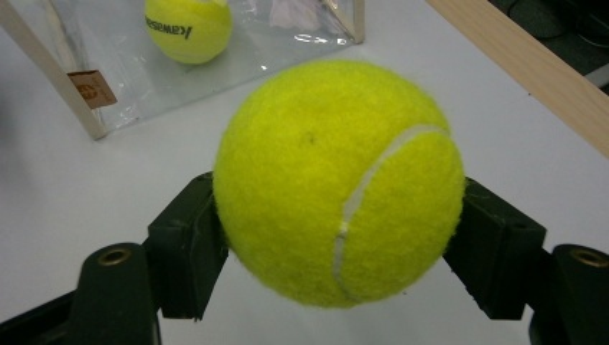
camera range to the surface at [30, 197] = 21.5 cm
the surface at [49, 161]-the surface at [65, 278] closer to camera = The surface at [65, 278]
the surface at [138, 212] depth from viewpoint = 21.4 cm
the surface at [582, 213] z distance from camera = 23.0 cm
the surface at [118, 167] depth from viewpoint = 22.9 cm
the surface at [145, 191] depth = 22.1 cm
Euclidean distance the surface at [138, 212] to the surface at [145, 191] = 1.5 cm
